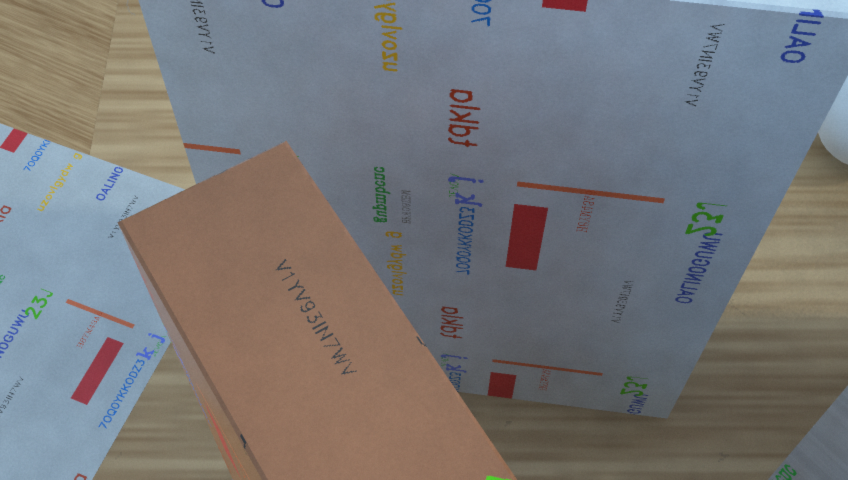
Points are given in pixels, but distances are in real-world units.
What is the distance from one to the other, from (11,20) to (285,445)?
0.370 meters

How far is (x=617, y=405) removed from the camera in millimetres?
396

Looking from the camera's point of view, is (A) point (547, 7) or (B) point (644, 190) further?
(B) point (644, 190)

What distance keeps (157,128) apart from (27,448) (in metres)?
0.143

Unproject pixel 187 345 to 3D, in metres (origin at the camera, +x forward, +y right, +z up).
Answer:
(0.199, -0.042, -0.019)

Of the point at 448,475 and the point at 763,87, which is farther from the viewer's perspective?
the point at 763,87

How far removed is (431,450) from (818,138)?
330 mm

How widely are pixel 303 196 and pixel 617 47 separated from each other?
0.074 meters

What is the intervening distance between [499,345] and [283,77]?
142 millimetres

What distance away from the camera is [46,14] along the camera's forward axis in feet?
1.631

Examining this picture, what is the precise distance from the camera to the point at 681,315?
33.2 centimetres

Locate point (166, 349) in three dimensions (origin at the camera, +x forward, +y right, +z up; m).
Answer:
(0.414, -0.096, -0.041)

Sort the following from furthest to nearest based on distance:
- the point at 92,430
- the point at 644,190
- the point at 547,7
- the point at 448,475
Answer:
1. the point at 92,430
2. the point at 644,190
3. the point at 547,7
4. the point at 448,475

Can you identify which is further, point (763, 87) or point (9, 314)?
point (9, 314)

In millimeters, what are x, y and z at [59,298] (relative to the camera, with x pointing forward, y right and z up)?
(424, -139, -22)

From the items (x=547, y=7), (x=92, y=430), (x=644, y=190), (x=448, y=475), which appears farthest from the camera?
(x=92, y=430)

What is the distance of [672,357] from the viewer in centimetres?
35.7

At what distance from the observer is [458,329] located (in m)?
0.361

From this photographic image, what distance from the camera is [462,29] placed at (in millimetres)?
236

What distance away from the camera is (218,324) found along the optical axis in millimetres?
201

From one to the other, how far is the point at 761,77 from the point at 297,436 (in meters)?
0.124

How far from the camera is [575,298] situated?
33.2 cm

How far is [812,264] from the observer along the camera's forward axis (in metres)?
0.434
